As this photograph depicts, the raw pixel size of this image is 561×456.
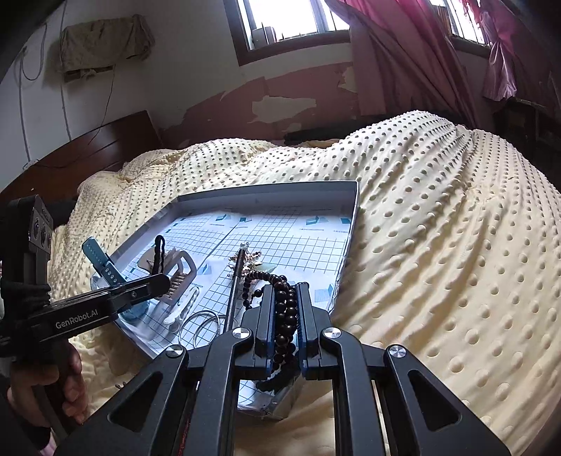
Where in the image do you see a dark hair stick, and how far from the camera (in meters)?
(235,283), 0.183 meters

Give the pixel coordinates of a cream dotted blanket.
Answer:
(420, 246)

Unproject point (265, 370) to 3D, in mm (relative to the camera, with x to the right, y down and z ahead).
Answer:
(-5, 44, 61)

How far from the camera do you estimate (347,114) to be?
0.948 meters

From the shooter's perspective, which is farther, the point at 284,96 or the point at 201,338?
the point at 284,96

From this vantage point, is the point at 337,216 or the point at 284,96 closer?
the point at 337,216

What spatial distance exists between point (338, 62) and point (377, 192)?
3.273 ft

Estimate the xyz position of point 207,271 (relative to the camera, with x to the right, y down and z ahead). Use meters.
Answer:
(-0.083, 0.039, 0.228)

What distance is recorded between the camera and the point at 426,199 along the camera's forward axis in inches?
7.45

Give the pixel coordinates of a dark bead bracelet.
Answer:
(285, 316)

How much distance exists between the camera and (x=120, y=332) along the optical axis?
17.6cm

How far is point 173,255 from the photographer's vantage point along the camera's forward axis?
8.31 inches

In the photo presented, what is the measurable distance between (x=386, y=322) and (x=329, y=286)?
5.8 cm

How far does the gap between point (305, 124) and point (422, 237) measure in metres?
1.091

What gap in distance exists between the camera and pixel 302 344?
0.072m

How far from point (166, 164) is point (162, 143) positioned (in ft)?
3.181

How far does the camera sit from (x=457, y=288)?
0.378ft

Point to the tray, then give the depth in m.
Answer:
(280, 187), 0.288 m

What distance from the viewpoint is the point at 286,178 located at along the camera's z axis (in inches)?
13.47

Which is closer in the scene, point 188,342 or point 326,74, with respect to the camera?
point 188,342

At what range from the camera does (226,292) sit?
7.73 inches
